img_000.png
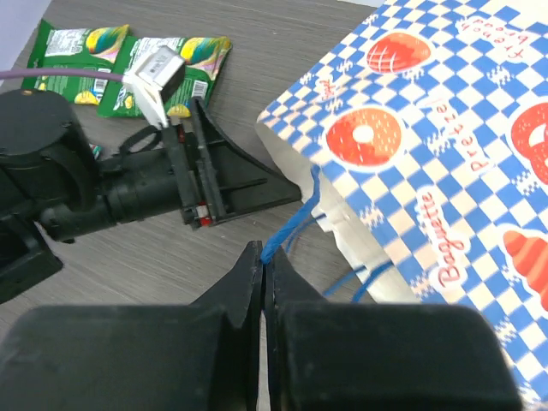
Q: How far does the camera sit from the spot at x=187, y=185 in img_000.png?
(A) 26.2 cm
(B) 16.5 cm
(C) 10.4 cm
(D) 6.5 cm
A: A
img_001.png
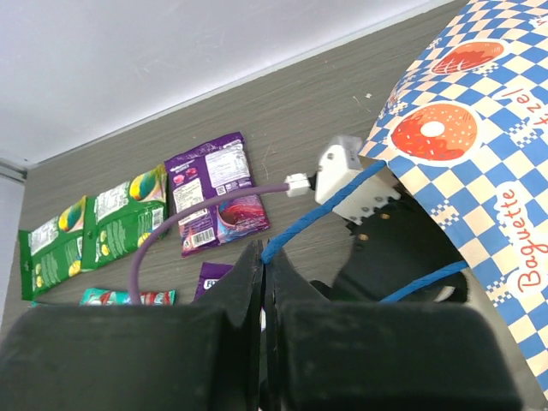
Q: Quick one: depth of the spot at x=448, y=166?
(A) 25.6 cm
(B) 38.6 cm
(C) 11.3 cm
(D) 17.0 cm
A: D
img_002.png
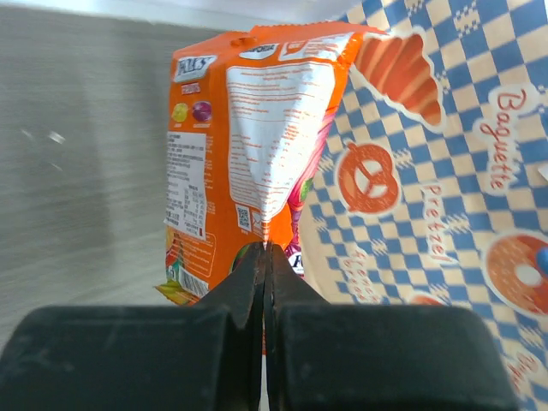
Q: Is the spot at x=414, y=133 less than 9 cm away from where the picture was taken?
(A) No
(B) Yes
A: A
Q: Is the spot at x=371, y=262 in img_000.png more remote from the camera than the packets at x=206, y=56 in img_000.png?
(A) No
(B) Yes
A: A
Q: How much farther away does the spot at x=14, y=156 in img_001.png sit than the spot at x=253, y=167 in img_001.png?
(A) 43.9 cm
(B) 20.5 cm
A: B
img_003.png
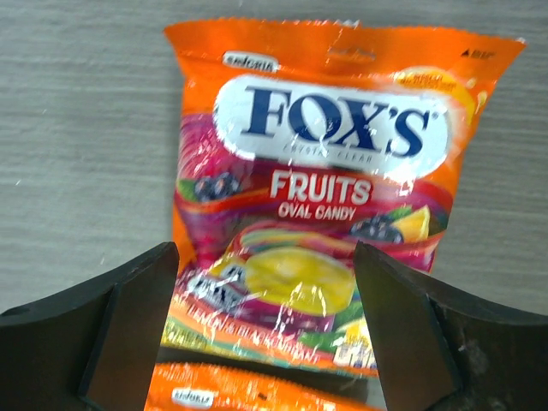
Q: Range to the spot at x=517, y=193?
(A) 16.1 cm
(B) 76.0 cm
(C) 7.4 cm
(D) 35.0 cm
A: A
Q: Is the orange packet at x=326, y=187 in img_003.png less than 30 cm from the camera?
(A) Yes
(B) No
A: A
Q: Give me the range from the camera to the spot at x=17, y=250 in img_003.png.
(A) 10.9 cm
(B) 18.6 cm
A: B
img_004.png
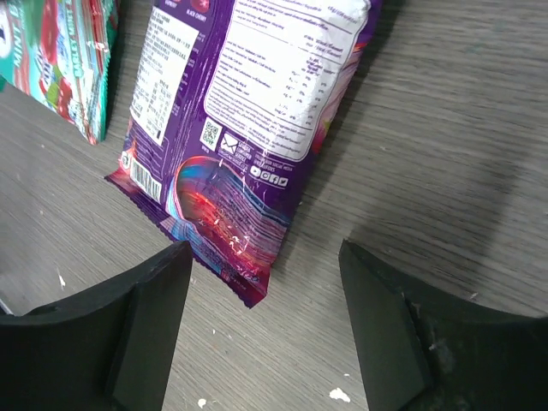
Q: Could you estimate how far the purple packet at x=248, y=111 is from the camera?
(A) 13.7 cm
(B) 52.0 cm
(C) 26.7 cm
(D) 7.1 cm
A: A
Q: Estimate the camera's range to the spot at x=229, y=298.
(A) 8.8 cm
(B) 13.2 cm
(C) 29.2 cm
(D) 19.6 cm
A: D
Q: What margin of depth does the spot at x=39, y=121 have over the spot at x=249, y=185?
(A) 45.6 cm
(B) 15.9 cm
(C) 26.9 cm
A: B
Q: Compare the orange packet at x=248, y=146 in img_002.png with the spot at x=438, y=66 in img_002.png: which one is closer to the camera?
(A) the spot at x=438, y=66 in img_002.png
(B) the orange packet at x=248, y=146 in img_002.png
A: B
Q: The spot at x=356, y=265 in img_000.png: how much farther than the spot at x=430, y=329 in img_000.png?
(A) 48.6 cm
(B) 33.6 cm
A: B
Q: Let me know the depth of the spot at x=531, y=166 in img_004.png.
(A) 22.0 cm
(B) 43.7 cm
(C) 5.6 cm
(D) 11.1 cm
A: D
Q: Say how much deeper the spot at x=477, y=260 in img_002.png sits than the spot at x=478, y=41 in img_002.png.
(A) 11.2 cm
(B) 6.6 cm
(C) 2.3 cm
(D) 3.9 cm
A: D
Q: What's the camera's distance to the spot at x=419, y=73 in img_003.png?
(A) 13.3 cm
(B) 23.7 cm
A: A
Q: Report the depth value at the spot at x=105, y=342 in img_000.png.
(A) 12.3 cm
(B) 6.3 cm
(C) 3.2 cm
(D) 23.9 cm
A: C
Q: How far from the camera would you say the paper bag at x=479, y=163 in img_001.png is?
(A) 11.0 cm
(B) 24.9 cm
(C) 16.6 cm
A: C
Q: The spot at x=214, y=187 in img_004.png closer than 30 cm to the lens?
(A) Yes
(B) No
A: A
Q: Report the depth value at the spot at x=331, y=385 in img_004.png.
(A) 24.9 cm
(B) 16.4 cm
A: B
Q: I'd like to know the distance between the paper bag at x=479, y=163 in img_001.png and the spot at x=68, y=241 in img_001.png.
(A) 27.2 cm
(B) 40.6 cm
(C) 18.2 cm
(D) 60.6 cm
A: D
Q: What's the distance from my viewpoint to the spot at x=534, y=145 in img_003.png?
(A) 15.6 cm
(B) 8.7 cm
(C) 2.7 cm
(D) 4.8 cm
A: A
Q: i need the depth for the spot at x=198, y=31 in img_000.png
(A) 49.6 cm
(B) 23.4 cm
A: A
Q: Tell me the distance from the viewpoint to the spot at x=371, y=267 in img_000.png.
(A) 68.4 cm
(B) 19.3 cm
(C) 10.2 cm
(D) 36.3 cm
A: D
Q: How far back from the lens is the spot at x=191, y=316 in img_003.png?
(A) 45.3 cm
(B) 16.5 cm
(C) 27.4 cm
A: B
